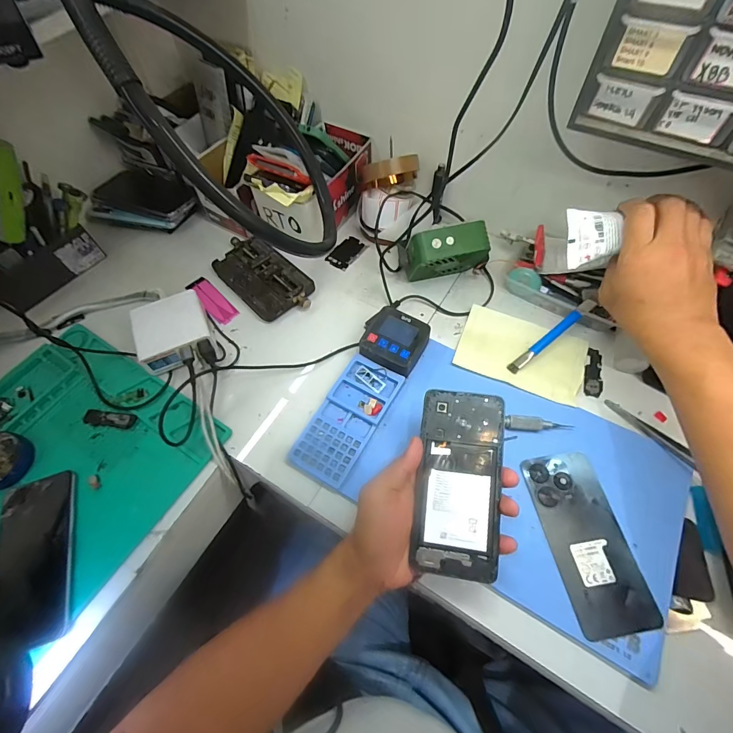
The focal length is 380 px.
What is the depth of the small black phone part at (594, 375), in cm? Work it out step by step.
Opposite edges: (593, 348), (593, 397)
Physical span across the line of sight ≈ 6.1 cm
Apparent span = 397 - 348 = 49 px
Depth = focal length × physical span / apparent span = 380 × 6.1 / 49 = 47.3 cm
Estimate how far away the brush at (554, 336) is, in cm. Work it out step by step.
Opposite edges: (509, 371), (593, 300)
Physical span across the line of sight ≈ 13.5 cm
Apparent span = √((593 - 509)² + (371 - 300)²) = 110 px
Depth = focal length × physical span / apparent span = 380 × 13.5 / 110 = 46.6 cm
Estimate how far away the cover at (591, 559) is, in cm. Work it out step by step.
Opposite edges: (552, 456), (627, 636)
Physical span across the line of sight ≈ 19.1 cm
Apparent span = √((627 - 552)² + (636 - 456)²) = 195 px
Depth = focal length × physical span / apparent span = 380 × 19.1 / 195 = 37.2 cm
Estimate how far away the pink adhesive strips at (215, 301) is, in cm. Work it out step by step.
Opposite edges: (192, 282), (230, 322)
Physical span across the line of sight ≈ 8.0 cm
Apparent span = √((230 - 192)² + (322 - 282)²) = 55 px
Depth = focal length × physical span / apparent span = 380 × 8.0 / 55 = 55.3 cm
